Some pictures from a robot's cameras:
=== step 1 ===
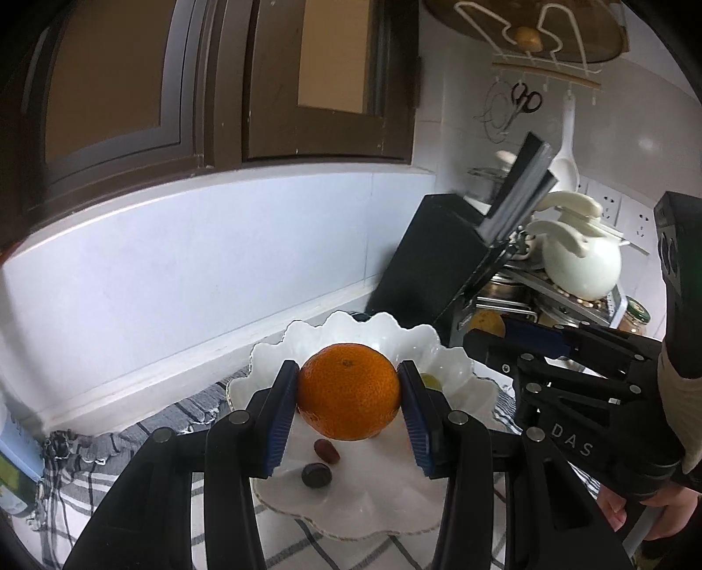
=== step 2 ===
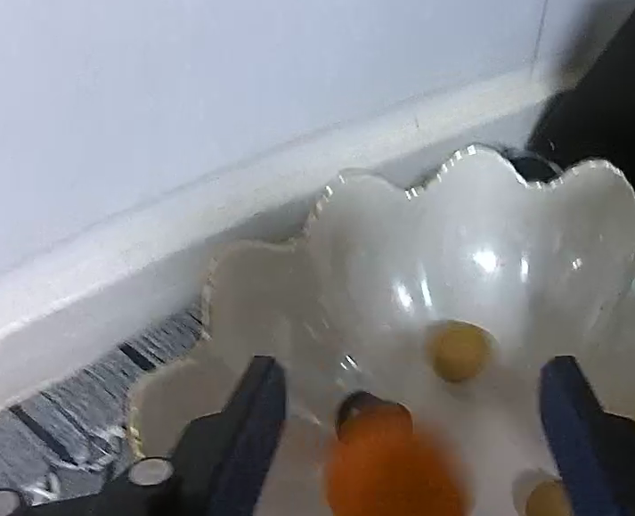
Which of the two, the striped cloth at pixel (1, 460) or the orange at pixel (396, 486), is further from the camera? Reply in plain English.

The striped cloth, I'd say.

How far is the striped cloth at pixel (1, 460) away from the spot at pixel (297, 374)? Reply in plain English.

It's about 15.3 cm.

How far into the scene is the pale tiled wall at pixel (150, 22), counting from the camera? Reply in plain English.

18.5 cm.

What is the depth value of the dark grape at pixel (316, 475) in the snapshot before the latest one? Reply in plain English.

I'd estimate 20.9 cm.

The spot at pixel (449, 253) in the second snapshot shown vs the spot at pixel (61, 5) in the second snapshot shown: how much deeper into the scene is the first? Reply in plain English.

Depth difference is 7.9 cm.

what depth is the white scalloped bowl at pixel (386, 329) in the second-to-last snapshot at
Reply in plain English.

Looks like 36.1 cm.

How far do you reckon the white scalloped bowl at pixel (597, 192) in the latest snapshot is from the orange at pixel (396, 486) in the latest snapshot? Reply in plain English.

The distance is about 16.5 cm.

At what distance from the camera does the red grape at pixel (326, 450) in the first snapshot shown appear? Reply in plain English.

24.2 cm from the camera.

